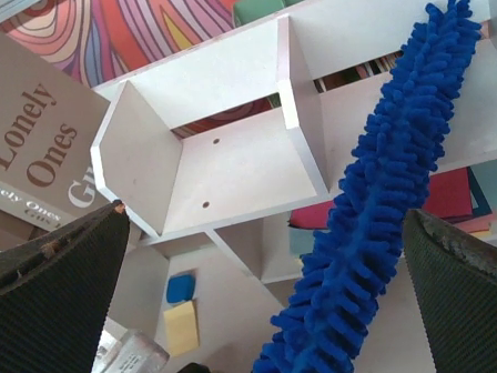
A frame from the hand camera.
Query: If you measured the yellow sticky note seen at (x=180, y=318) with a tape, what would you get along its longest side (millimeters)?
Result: That's around 73 mm.
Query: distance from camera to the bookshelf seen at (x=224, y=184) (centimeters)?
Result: Maybe 47.2 cm.
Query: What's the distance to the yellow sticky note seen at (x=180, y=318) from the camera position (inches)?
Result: Maybe 26.9 in.
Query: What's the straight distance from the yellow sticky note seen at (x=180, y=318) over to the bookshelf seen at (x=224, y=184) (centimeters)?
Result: Straight line: 31.7 cm.
